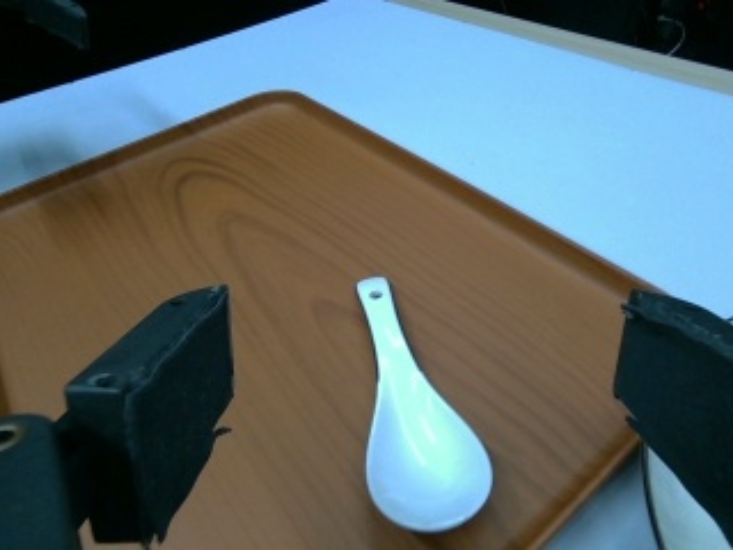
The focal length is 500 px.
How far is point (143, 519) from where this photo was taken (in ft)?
0.218

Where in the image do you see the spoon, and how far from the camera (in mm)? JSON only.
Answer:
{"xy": [411, 431], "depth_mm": 190}

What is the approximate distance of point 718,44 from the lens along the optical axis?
142.0 cm

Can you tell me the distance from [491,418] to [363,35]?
18.79 inches

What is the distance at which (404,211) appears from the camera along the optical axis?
1.002 ft

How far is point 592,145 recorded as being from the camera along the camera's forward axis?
34.2cm

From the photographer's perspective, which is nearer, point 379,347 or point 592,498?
point 592,498

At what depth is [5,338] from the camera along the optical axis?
266 millimetres

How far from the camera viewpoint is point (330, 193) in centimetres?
32.9

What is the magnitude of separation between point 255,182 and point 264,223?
0.166ft

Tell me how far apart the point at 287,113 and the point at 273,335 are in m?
0.241

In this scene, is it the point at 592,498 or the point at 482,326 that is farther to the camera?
the point at 482,326

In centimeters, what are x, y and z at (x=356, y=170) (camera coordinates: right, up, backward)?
(-0.7, 7.2, -34.5)

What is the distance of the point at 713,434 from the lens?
0.236 feet

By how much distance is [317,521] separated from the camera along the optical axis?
0.180 m

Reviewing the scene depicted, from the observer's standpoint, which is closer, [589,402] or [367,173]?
[589,402]

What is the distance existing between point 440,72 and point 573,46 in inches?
6.00

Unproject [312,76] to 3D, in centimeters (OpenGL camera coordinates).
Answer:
(-5.2, 19.1, -47.9)
